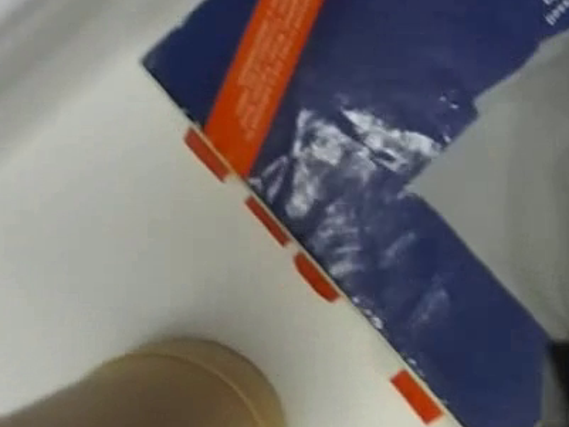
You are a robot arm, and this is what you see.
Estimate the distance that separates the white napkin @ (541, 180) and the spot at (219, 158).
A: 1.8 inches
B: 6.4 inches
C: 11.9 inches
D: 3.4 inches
C
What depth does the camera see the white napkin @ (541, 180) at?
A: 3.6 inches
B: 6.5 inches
B
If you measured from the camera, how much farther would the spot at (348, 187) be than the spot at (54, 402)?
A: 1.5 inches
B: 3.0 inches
B
